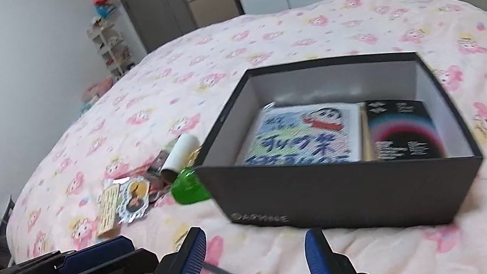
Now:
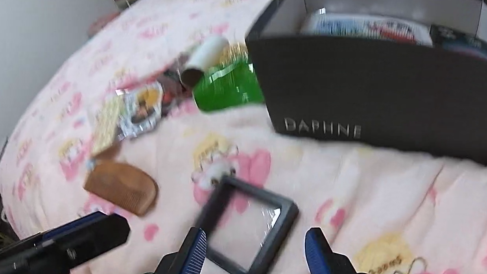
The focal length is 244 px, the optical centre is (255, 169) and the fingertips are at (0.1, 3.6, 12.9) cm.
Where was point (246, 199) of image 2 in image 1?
[206, 271]
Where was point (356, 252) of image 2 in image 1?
out of view
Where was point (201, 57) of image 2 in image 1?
[175, 159]
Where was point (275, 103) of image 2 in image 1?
[223, 205]
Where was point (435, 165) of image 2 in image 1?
[346, 239]
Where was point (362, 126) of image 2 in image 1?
[288, 216]
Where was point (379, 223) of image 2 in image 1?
out of view
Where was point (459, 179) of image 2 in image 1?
[368, 247]
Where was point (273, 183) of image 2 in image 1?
[223, 261]
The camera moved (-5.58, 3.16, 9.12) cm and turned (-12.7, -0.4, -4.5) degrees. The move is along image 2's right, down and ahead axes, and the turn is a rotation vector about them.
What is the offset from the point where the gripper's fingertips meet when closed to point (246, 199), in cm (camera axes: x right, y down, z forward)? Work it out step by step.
Match in image 1: (206, 271)
Lens distortion: too large to triangulate
Depth ≈ 19.7 cm
Right of the camera = (x - centre x) × depth / focal length = (246 - 255) × 19.7 / 244 = -0.7 cm
Down from the camera = (y - centre y) × depth / focal length = (199 - 169) × 19.7 / 244 = 2.4 cm
From the fingertips = (right, down, depth) - fingertips = (-0.7, 2.4, 19.7) - (0.1, 3.6, 12.9) = (-0.8, -1.2, 6.8) cm
Is that point where the fingertips would close? no
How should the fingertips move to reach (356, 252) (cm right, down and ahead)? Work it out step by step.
Match in image 1: out of view, so can't triangulate
Depth ≈ 15.1 cm
Right of the camera ≈ 6.9 cm
Down from the camera ≈ 5.8 cm
From the fingertips = (right, down, depth) - fingertips = (6.9, 5.8, 15.1) - (0.1, 3.6, 12.9) = (6.8, 2.2, 2.2) cm
Is that point where the fingertips would close? no
